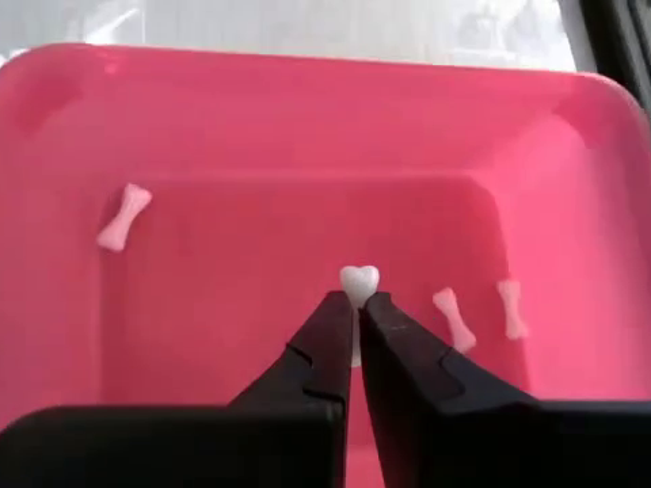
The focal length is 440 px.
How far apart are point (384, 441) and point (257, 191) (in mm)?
115

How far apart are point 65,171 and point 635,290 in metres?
0.18

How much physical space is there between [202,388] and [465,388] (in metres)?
0.12

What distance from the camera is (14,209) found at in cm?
10.5

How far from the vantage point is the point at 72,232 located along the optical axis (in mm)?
142

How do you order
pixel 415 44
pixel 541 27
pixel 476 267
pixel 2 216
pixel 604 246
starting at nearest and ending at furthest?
pixel 2 216 → pixel 604 246 → pixel 476 267 → pixel 415 44 → pixel 541 27

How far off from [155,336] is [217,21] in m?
0.14

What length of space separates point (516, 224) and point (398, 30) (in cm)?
10.9

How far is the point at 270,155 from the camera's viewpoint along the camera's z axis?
0.16m

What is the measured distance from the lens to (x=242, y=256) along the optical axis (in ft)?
0.56

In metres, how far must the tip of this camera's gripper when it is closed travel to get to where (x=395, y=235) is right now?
0.08

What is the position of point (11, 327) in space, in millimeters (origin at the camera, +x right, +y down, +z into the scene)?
(-72, 19, 100)

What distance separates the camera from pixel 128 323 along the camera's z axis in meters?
0.15

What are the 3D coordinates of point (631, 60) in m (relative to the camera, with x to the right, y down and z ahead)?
(0.157, -0.094, 0.225)

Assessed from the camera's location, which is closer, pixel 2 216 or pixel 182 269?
pixel 2 216

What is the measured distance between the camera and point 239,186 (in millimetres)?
174

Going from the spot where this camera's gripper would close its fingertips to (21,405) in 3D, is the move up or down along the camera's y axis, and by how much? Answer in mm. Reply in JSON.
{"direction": "down", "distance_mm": 20}

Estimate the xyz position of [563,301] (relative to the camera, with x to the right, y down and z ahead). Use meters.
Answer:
(0.090, 0.022, 0.167)

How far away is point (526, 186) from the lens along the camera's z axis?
0.589 ft

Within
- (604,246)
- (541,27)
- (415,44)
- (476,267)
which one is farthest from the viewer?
(541,27)

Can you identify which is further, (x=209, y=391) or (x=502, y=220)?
(x=502, y=220)

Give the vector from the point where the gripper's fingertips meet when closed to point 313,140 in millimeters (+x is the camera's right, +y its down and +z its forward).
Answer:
(-14, -54, 43)

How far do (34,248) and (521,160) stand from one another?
0.17 metres

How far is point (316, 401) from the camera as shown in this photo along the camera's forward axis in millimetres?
59

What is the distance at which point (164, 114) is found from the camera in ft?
0.42

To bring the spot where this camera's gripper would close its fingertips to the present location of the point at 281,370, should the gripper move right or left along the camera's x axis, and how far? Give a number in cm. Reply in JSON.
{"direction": "left", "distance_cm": 1.6}

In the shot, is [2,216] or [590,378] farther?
[590,378]
